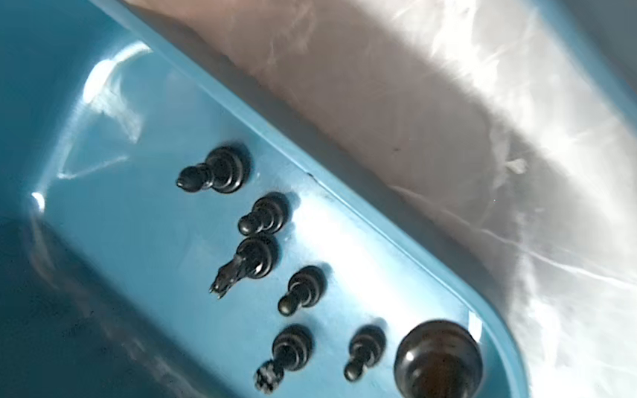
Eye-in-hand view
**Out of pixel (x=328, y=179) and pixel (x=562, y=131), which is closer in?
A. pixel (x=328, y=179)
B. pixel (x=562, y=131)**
A

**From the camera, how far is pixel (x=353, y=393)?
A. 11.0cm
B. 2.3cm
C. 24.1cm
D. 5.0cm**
C

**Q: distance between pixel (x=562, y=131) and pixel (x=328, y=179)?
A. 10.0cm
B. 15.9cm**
A

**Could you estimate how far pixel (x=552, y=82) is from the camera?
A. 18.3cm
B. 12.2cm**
A

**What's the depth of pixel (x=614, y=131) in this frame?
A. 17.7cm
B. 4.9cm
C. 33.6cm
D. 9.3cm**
A

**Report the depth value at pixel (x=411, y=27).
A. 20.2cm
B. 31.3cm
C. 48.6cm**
A

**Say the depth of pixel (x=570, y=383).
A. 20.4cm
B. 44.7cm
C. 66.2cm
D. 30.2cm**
A

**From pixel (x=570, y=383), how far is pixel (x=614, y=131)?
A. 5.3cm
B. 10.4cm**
B

